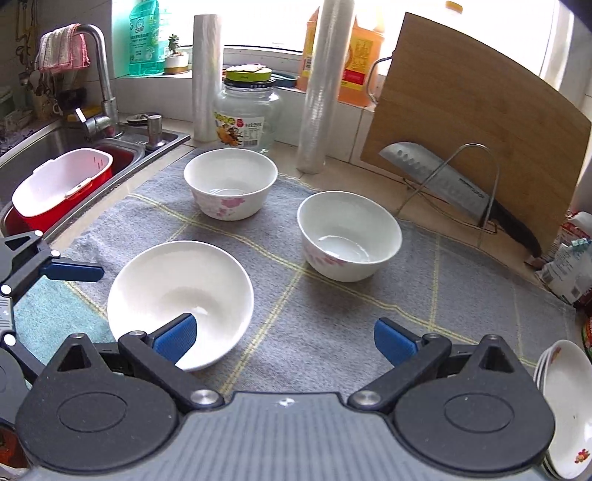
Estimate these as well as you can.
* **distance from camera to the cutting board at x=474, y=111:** 276 mm.
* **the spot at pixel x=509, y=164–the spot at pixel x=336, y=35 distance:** 295 mm.
